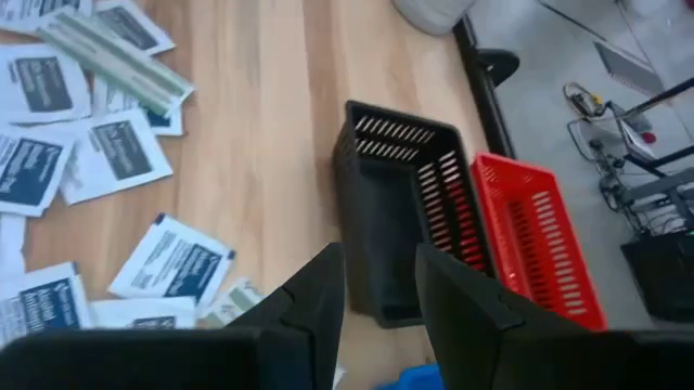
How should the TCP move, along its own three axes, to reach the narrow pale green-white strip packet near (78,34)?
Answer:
Left 18.3 cm, then up 7.4 cm, then forward 14.9 cm
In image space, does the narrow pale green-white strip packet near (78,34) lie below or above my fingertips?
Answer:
Above
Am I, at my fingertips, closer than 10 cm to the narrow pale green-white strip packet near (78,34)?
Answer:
No
